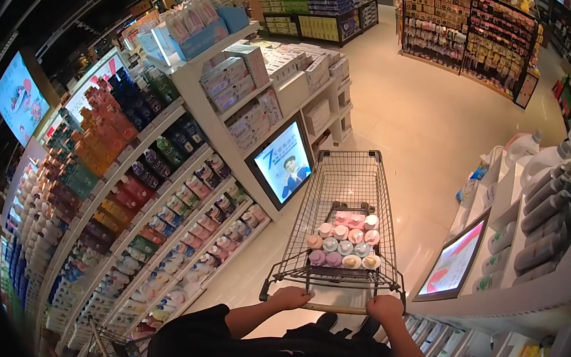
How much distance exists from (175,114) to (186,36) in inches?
13.94

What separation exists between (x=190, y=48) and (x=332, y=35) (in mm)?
4025

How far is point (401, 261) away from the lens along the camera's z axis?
5.164 feet

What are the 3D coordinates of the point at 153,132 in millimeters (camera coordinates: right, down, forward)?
(-604, -189, 851)

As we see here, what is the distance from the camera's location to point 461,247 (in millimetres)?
944

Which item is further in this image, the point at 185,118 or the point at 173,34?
the point at 185,118

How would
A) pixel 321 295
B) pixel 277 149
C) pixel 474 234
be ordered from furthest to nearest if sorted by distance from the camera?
pixel 321 295 > pixel 277 149 > pixel 474 234

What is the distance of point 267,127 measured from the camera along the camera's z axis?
1.311m

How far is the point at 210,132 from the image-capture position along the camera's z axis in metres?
1.119

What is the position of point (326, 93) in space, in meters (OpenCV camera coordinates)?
(0.320, -0.671, 1.616)

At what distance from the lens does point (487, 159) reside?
110.6cm

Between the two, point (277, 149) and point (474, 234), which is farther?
point (277, 149)

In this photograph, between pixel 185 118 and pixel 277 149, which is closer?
pixel 185 118

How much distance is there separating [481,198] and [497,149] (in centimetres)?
41.3

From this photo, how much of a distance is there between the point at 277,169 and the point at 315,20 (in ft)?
12.998

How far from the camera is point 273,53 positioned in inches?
53.60

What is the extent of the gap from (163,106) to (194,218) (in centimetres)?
77.8

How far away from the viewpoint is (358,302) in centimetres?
148.8

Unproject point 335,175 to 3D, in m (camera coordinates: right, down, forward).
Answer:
(0.337, -0.017, 1.446)

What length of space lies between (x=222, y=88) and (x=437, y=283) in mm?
1646

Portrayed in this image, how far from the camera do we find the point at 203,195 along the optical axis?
130.4 centimetres

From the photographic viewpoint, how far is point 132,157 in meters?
0.815

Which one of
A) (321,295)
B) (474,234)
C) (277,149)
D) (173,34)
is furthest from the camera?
(321,295)
